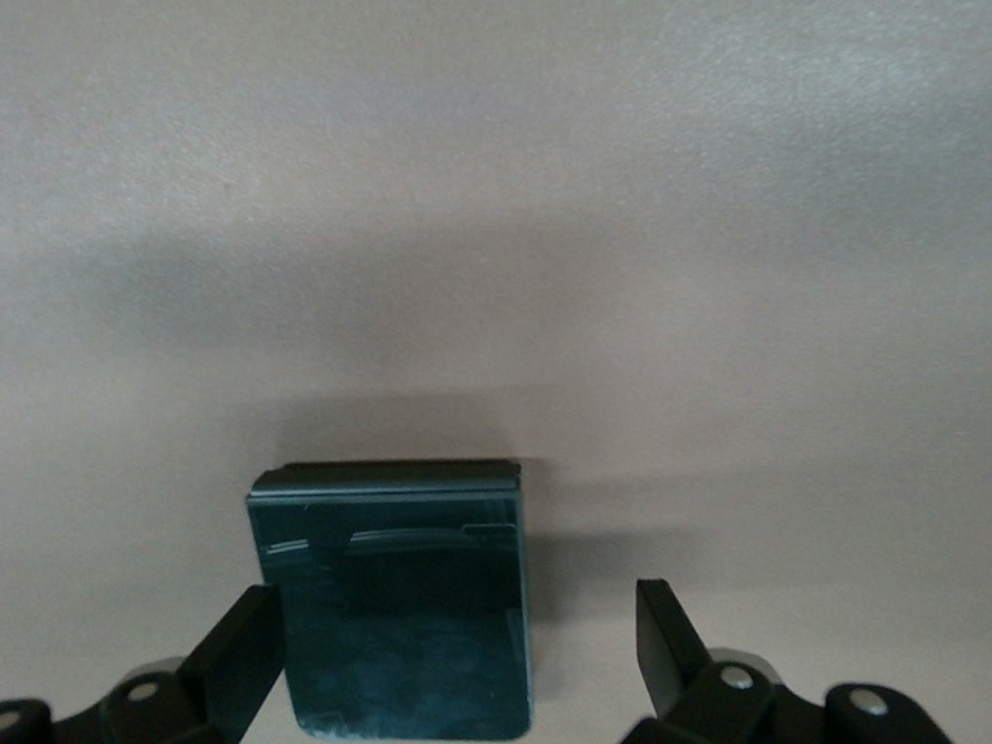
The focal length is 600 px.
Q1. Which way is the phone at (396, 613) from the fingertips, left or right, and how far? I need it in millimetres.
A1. left 15 millimetres

